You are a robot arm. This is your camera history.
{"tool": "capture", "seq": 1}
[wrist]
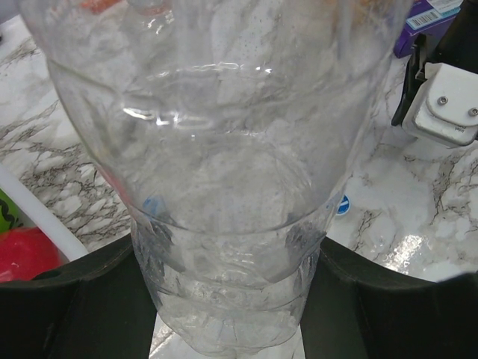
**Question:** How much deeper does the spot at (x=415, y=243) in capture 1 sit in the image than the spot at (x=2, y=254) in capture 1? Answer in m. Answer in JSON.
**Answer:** {"estimate_m": 0.075}

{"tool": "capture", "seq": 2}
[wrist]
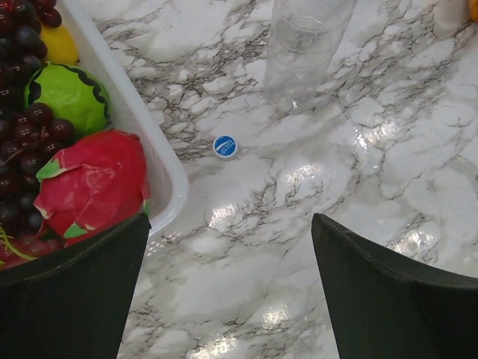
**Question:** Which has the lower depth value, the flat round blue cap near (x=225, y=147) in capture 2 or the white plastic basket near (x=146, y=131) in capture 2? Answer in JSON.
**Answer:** {"estimate": "white plastic basket"}

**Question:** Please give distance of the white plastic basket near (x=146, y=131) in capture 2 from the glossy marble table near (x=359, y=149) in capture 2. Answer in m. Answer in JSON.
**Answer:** {"estimate_m": 0.249}

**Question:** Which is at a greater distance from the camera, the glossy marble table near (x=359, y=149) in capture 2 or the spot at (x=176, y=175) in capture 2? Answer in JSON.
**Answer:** {"estimate": "glossy marble table near (x=359, y=149) in capture 2"}

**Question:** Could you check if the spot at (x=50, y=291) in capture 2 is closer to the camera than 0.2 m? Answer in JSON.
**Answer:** {"estimate": true}

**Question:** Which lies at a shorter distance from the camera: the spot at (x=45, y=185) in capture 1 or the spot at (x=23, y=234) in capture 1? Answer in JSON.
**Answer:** {"estimate": "spot at (x=23, y=234) in capture 1"}

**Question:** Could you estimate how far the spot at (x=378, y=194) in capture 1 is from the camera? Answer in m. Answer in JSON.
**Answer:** {"estimate_m": 0.331}

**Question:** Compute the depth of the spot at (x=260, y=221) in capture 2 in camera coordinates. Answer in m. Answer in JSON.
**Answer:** {"estimate_m": 0.341}

